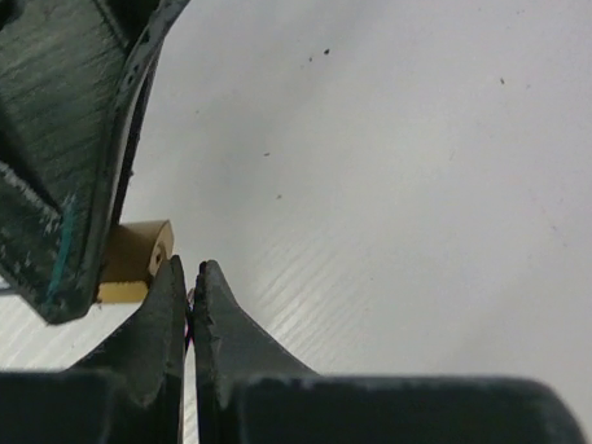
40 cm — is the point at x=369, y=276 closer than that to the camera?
yes
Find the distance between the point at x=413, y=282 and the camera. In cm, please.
27.6
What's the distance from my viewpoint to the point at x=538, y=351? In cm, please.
28.6
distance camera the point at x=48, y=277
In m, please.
0.128
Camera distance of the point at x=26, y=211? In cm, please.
11.6
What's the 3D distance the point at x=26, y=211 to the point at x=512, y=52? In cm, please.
24.2
